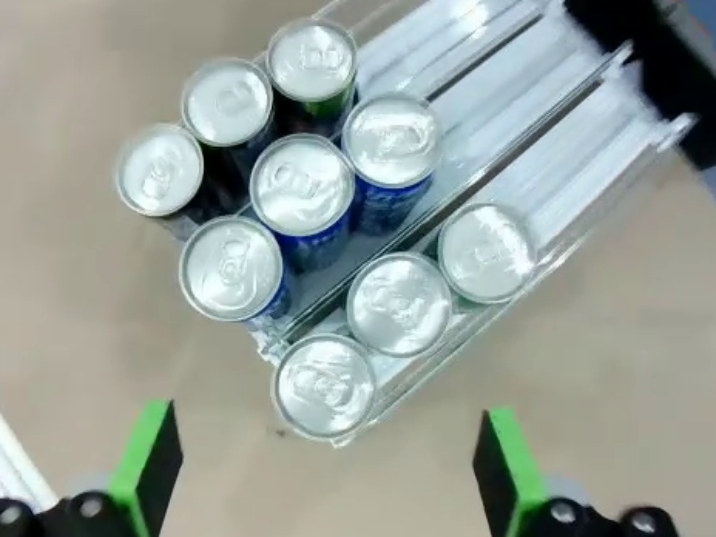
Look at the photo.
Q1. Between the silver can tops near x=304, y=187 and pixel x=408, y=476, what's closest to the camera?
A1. the silver can tops near x=304, y=187

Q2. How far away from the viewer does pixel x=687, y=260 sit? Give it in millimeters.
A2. approximately 419 millimeters

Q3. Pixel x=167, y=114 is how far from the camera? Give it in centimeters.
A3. approximately 42.3 centimeters

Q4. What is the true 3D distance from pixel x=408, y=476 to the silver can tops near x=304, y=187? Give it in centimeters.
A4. approximately 23.9 centimeters

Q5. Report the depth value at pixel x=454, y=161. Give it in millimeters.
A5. approximately 418 millimeters

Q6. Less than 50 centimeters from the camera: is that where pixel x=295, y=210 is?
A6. yes

